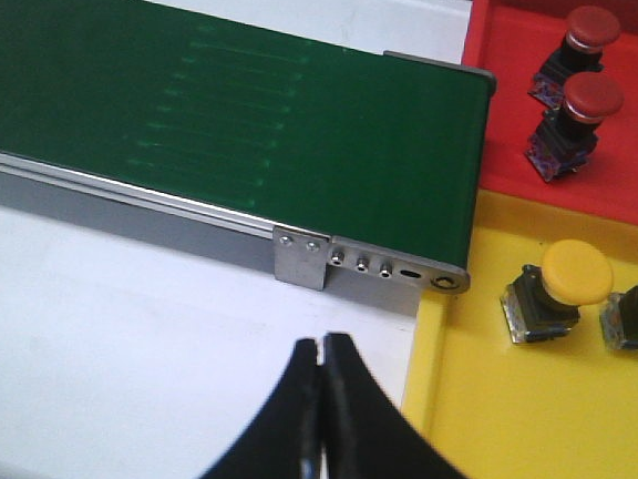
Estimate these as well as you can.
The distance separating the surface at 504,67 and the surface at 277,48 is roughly 8.4 inches.
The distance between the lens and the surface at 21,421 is 12.4 inches.
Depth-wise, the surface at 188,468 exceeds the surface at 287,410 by 8.8 inches.
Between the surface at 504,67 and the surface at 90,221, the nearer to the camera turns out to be the surface at 90,221.
